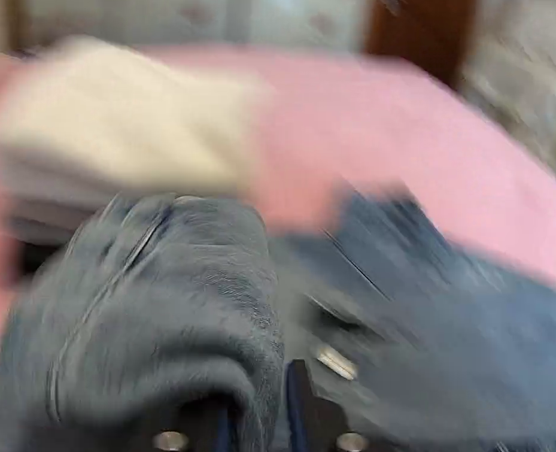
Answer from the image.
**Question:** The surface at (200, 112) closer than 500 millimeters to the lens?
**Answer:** Yes.

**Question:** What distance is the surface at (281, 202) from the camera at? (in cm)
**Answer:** It's 44.6 centimeters away.

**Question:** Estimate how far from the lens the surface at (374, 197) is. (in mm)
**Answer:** About 439 millimeters from the camera.

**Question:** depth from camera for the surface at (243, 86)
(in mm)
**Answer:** I'd estimate 380 millimeters.

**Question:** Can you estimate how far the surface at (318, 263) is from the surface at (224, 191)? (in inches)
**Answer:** Straight line: 4.5 inches.

